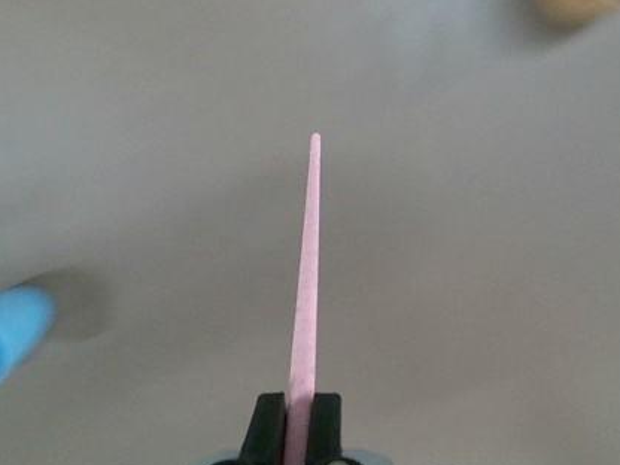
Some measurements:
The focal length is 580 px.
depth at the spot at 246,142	56.0 centimeters.
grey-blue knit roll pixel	Not in view.
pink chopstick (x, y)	304,286
